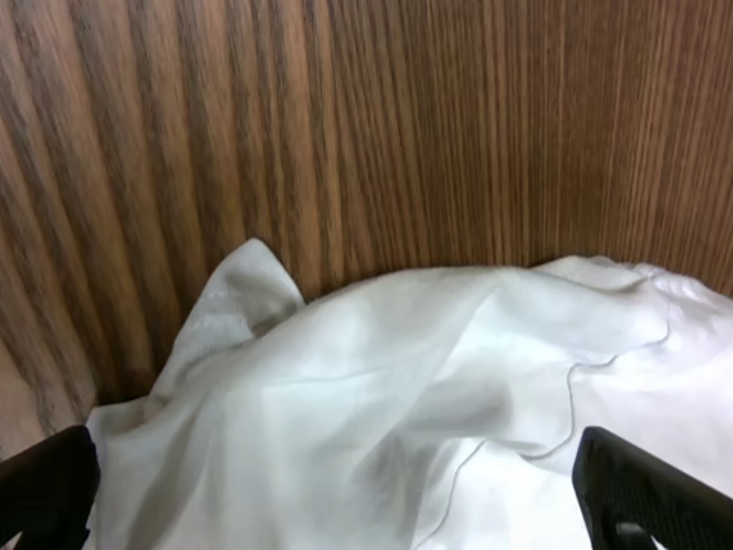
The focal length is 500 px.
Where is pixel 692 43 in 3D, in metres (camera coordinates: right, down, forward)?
(0.078, -0.056, 0.123)

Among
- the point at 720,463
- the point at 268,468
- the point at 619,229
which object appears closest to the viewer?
the point at 268,468

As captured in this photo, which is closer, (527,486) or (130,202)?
(130,202)

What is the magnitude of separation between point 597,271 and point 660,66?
0.051m

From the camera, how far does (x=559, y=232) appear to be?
132 mm

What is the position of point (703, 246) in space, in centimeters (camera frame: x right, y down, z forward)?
(10.3, -0.9, 15.6)

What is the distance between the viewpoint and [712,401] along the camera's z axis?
16.2cm

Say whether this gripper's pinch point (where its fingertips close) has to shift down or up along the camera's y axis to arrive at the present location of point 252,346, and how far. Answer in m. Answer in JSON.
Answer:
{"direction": "up", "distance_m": 0.019}

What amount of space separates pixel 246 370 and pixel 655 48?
0.119m

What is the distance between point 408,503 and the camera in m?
0.130

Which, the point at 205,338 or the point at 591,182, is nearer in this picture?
the point at 205,338

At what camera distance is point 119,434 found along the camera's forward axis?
10.1cm

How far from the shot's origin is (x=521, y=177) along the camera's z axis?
0.394ft

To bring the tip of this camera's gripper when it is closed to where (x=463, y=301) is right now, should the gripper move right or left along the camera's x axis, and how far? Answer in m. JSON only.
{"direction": "right", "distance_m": 0.026}

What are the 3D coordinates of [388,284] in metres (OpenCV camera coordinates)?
(0.005, 0.002, 0.106)

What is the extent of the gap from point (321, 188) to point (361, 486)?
2.89 inches

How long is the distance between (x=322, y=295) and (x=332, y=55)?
1.98 inches

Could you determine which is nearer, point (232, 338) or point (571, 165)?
point (232, 338)

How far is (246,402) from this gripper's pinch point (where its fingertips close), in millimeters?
21

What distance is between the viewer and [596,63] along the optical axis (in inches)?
4.52

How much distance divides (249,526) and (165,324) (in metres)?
0.051

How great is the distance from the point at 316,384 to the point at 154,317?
3.7 centimetres

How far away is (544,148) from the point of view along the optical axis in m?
0.119

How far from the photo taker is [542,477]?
0.145 metres

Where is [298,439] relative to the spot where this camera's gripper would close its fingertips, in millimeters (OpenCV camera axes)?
(-9, 3, 15)

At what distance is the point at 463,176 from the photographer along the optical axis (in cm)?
11.4

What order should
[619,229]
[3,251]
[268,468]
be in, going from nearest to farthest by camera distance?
[3,251] → [268,468] → [619,229]
